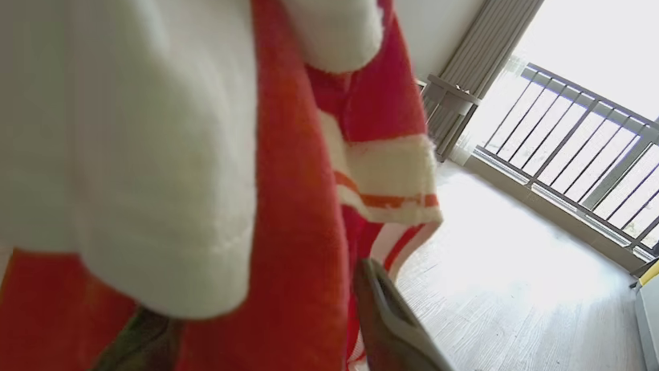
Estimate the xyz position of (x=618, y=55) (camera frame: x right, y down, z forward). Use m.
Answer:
(1.841, -0.829, 2.862)

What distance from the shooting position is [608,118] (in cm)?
290.3

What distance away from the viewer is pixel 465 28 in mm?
3167

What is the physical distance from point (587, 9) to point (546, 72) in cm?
44.5

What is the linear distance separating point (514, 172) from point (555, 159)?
0.262 m

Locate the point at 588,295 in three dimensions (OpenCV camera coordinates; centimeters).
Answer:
(116.5, 50.2, 195.8)

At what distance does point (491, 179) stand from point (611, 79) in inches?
37.22

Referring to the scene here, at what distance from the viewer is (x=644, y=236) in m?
2.815

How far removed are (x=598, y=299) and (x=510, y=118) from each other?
64.12 inches

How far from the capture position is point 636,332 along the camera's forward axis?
71.27 inches

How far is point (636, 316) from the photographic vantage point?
1.992 meters

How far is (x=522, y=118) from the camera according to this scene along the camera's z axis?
3.186m

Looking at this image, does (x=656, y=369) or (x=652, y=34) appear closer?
(x=656, y=369)

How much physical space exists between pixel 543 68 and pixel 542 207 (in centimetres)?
99.0

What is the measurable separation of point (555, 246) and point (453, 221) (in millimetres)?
814

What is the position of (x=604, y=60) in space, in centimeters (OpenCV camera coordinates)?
(178.2, -81.4, 291.1)

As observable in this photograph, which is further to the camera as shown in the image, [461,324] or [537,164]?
[537,164]

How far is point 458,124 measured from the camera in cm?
295.5

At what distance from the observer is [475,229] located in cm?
202.5

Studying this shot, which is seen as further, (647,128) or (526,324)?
(647,128)

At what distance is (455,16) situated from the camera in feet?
9.642
